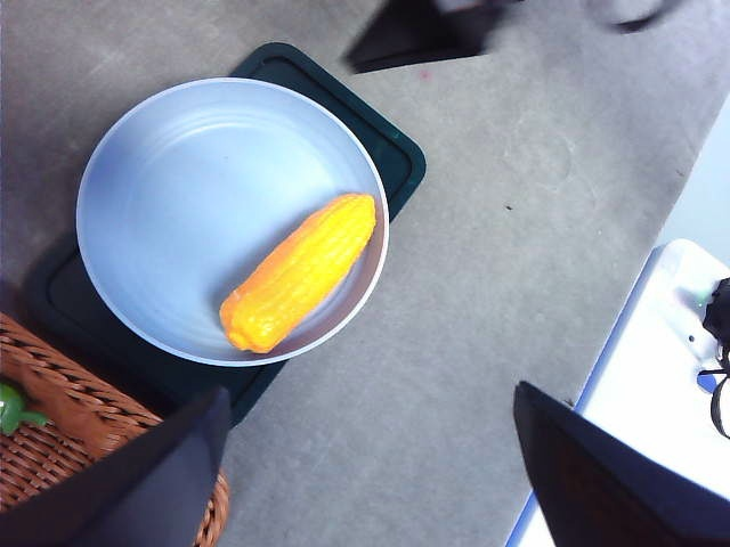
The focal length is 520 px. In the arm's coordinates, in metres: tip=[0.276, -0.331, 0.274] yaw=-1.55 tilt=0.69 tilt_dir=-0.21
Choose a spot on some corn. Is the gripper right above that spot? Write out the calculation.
Corn: at (308, 264)
Spot straight below the gripper: (307, 427)
Offset right in the picture ~ -0.006 m
Offset up in the picture ~ 0.099 m
Picture right, in the arm's axes = (cos(yaw), sin(yaw)) = (cos(-1.55), sin(-1.55)) = (0.021, -1.000)
Picture up, in the arm's axes = (-sin(yaw), cos(yaw)) = (1.000, 0.021)
Move = offset right * picture right + offset up * picture up = -0.006 * (0.021, -1.000) + 0.099 * (1.000, 0.021) = (0.099, 0.008) m
Goal = tip + move = (0.276, -0.331) + (0.099, 0.008) = (0.375, -0.323) m
Distance to move = sqrt(0.099**2 + 0.008**2) = 0.099 m
Lined up (within 0.02 m)? 0.099 >= 0.02, so no
